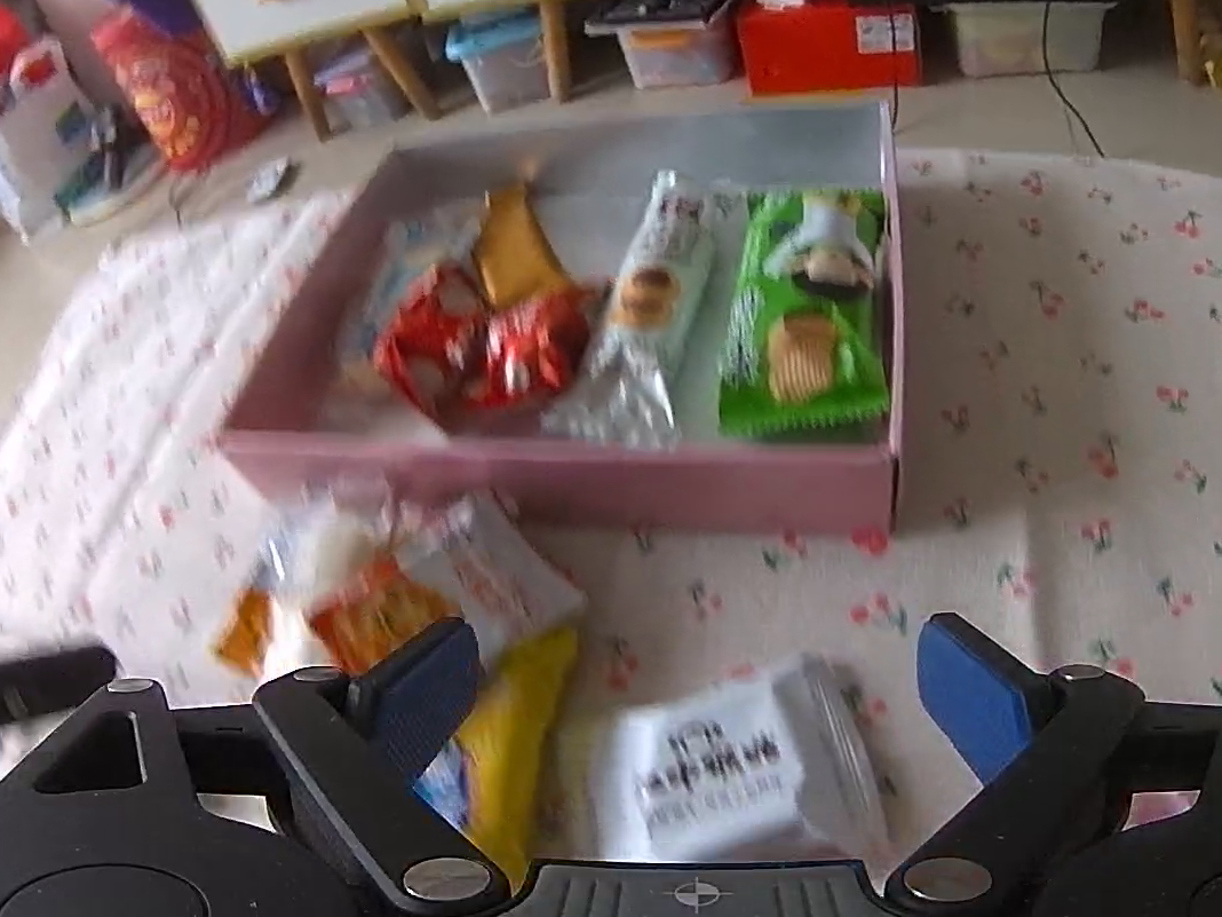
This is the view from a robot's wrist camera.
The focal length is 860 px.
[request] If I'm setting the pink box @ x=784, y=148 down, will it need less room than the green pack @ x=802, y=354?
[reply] no
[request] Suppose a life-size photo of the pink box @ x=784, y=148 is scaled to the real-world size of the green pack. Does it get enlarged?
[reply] no
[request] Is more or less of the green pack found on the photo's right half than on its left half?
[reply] more
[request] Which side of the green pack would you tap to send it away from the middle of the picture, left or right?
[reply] left
